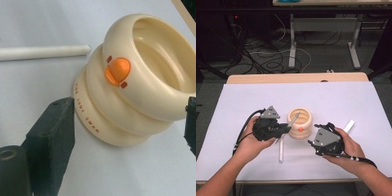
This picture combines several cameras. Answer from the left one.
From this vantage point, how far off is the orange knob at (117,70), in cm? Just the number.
15.0
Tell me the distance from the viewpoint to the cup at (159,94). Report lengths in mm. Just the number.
146
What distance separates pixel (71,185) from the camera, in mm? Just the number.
184
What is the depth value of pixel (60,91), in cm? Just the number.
22.5
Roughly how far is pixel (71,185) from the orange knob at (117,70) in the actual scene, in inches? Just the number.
4.2
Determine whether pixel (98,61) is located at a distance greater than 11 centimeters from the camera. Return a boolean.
True
